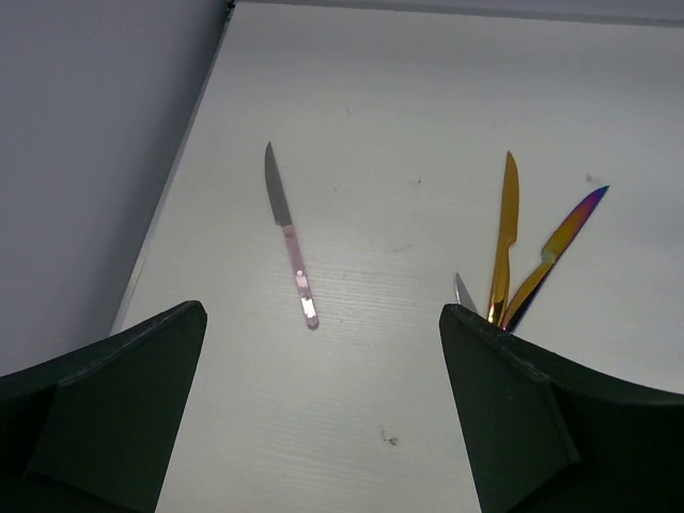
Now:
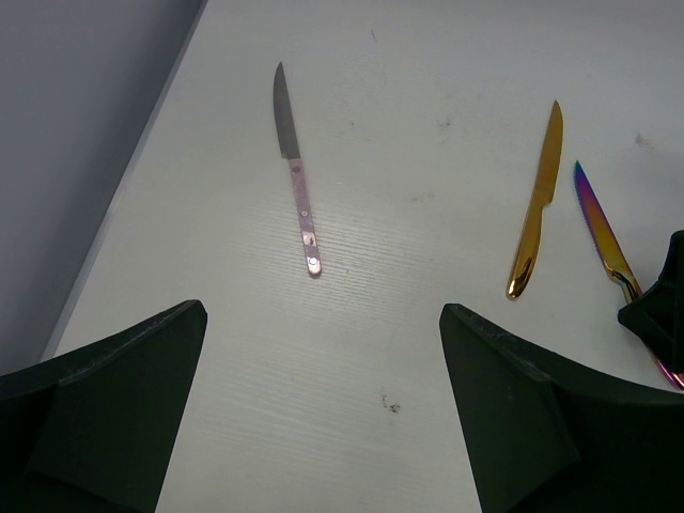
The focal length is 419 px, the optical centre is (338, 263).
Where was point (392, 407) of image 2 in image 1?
[391, 440]
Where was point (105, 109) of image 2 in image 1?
[121, 198]
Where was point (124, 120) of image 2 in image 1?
[138, 204]
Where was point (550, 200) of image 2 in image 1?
[515, 240]
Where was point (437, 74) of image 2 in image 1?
[406, 139]
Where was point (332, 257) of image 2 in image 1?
[327, 309]
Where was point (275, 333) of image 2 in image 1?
[281, 382]
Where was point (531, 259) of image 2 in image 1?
[503, 298]
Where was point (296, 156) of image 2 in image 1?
[288, 223]
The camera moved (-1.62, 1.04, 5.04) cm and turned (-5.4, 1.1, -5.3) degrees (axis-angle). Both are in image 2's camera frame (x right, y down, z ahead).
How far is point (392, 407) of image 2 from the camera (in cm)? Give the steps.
Same point in image 1: (391, 440)
Lens distortion: small
With the camera's turn undone = (391, 440) rotated by (5.4, -1.1, 5.3) degrees = (367, 398)
Shift in x = 367 - 392 = -25 px
Pixels from centre = 367 - 338 = 29 px
Depth = (focal length * move right - pixels from centre * move ahead) / shift = (419 * (-1.62) - 29 * 5.04) / (-25) = (-678.78 - 146.16) / (-25) = -824.94 / (-25) = 33.0 cm
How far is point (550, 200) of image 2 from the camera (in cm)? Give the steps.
Same point in image 1: (515, 240)
Lens distortion: small
With the camera's turn undone = (515, 240) rotated by (5.4, -1.1, 5.3) degrees = (510, 217)
Shift in x = 510 - 550 = -40 px
Pixels from centre = 510 - 338 = 172 px
Depth = (focal length * move right - pixels from centre * move ahead) / shift = (419 * (-1.62) - 172 * 5.04) / (-40) = (-678.78 - 866.88) / (-40) = -1545.66 / (-40) = 38.6 cm
